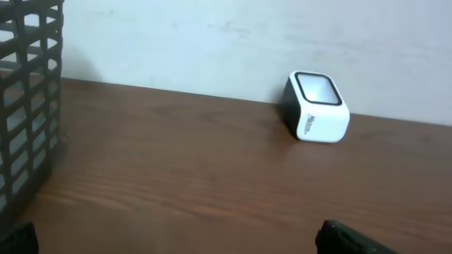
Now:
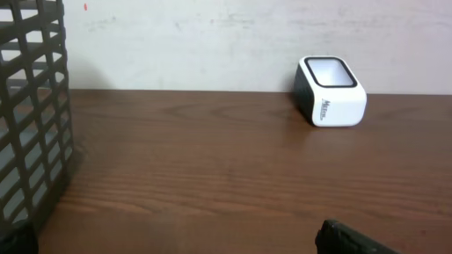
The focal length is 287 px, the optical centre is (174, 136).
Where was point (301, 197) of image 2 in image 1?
[280, 207]
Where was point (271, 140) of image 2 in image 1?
[255, 149]
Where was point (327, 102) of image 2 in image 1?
[312, 117]
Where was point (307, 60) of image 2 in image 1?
[297, 74]
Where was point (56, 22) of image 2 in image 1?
[55, 8]
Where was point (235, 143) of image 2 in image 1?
[220, 149]
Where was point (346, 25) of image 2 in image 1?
[337, 45]
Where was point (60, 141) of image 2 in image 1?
[46, 130]
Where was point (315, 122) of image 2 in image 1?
[299, 136]
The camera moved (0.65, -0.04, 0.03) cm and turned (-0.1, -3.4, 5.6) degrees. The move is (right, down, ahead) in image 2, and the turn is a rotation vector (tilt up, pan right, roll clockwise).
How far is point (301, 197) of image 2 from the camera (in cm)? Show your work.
Same point in image 1: (280, 207)
Lens distortion: small
Corrected for the turn = (280, 207) rotated by (0.1, 3.4, -5.6) degrees = (306, 196)
Disparity in x = 306 - 301 = 5 px, too small to triangulate
Depth by eye ≈ 34.2 cm
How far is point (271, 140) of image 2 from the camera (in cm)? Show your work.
Same point in image 1: (255, 149)
Lens distortion: small
Corrected for the turn = (255, 149) rotated by (0.1, 3.4, -5.6) degrees = (275, 140)
Disparity in x = 275 - 271 = 4 px, too small to triangulate
Depth by eye ≈ 44.9 cm
